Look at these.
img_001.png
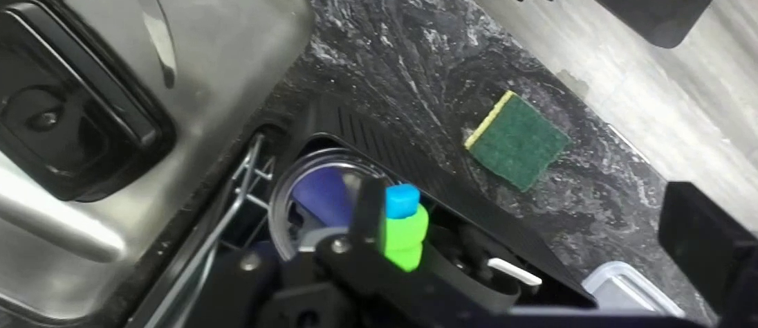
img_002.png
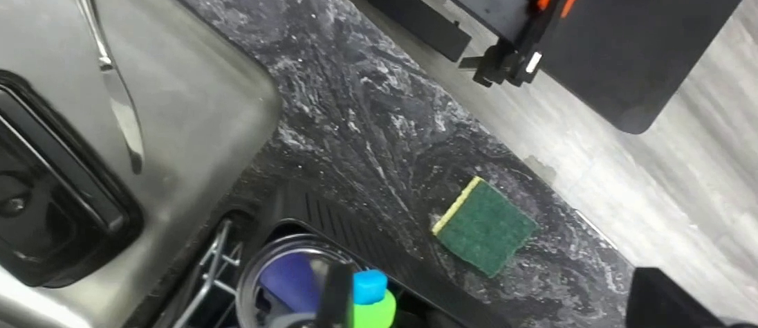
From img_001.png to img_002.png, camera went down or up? Up
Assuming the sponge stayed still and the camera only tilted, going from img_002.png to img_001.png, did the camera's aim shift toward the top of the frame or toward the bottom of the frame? Toward the bottom of the frame
